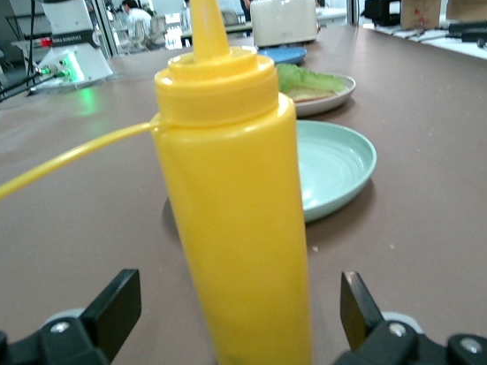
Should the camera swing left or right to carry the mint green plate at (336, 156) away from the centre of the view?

left

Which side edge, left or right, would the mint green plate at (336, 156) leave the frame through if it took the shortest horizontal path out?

right

